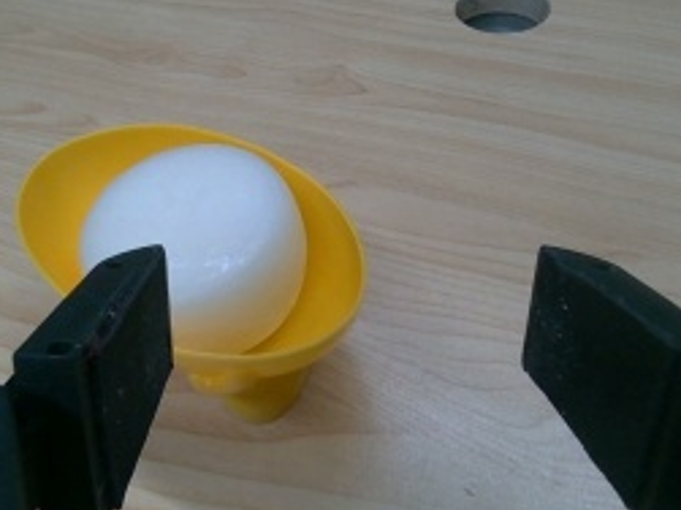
What depth does the camera see the point at (554, 20) at in metres?
Answer:
~0.322 m.
distance the small yellow plastic footed cup @ (332, 272) and the point at (530, 150)
(in metres)
Answer:
~0.133 m.
Tell me how far into the scene the small yellow plastic footed cup @ (332, 272) sits, measured from the camera. (in metres)
Answer:
~0.172 m.
how far apart the point at (25, 408) and the point at (153, 267)
(in metres)
Answer:
~0.031 m.
Camera-wise, the point at (156, 23) or the point at (25, 408), which is closer?
Answer:
The point at (25, 408).
depth of the point at (524, 136)
(in metres)
Answer:
~0.268 m.
